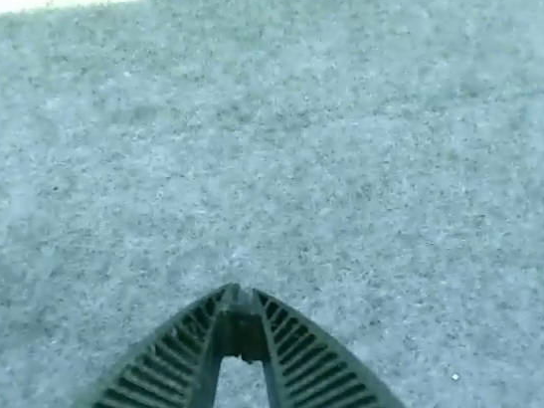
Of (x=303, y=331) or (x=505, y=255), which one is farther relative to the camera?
(x=505, y=255)

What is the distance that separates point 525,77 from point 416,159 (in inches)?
2.86

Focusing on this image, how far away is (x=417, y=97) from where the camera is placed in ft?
0.680

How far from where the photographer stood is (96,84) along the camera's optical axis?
0.214 meters

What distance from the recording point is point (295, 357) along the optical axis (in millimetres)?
97

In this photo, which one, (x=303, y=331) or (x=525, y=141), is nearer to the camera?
(x=303, y=331)

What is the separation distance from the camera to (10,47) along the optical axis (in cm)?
22.6

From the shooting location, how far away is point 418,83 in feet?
0.693

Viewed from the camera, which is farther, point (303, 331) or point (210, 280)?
point (210, 280)

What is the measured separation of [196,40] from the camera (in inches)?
8.89

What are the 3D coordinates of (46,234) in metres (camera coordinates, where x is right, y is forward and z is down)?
(-0.089, 0.180, 0.012)

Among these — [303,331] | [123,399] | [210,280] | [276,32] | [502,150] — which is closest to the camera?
[123,399]

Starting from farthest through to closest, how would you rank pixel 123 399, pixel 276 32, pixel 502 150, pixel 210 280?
pixel 276 32 > pixel 502 150 > pixel 210 280 > pixel 123 399

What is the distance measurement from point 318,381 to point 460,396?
0.283 feet

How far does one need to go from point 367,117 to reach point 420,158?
0.098 ft

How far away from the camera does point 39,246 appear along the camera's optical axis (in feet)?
0.583

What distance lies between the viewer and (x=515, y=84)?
0.210 m

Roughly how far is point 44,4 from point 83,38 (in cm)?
3.5

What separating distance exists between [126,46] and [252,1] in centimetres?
6.8

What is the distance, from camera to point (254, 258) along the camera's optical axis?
0.571 ft

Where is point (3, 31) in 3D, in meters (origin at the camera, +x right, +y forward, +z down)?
(-0.136, 0.232, -0.087)

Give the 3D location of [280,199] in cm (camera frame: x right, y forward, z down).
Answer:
(0.4, 18.5, -0.2)

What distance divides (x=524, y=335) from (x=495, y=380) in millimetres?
20
